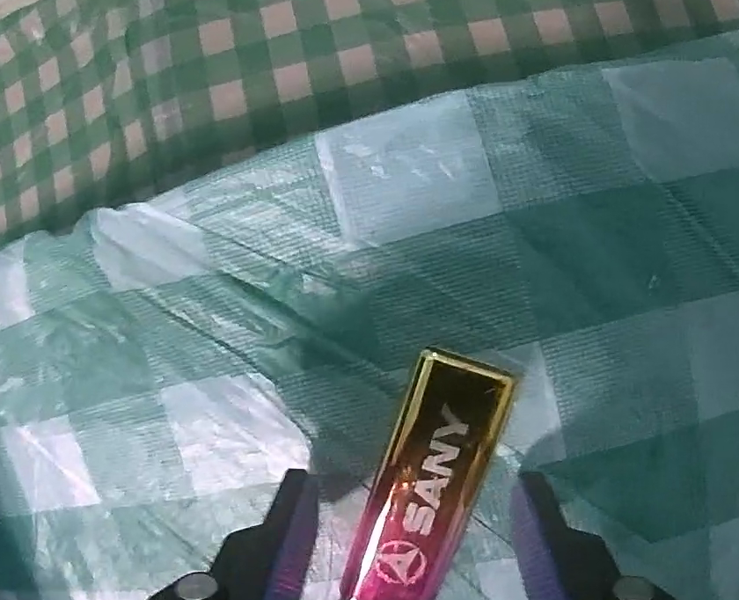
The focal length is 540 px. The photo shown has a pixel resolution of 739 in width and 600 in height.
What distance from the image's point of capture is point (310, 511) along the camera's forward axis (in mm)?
109

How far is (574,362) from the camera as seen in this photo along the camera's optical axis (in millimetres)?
114

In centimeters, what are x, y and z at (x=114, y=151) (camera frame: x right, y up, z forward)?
(-25.5, 15.2, 48.9)

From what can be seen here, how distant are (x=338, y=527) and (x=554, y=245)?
8.5 cm

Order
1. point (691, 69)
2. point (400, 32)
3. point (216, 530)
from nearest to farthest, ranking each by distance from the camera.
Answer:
point (691, 69) < point (216, 530) < point (400, 32)

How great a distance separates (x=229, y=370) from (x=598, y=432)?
88 mm

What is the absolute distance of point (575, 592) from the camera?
0.07 meters

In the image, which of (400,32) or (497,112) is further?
(400,32)

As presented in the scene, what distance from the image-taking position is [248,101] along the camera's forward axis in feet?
1.50

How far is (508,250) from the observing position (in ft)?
0.38

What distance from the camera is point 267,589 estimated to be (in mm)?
76

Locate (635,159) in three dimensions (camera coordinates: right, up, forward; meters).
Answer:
(0.058, 0.033, 0.108)

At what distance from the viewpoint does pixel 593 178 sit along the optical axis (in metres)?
0.11

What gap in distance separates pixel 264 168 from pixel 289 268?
0.96 inches

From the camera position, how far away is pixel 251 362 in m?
0.13

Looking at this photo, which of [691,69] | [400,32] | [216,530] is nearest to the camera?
[691,69]

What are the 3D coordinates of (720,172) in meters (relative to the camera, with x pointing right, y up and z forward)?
(0.080, 0.031, 0.104)

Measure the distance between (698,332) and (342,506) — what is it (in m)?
0.10

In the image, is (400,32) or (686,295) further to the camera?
(400,32)

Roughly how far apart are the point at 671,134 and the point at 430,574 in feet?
0.38

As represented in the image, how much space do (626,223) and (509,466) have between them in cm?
6.2

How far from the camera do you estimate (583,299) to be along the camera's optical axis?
11.3cm

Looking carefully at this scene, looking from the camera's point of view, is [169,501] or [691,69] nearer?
[691,69]
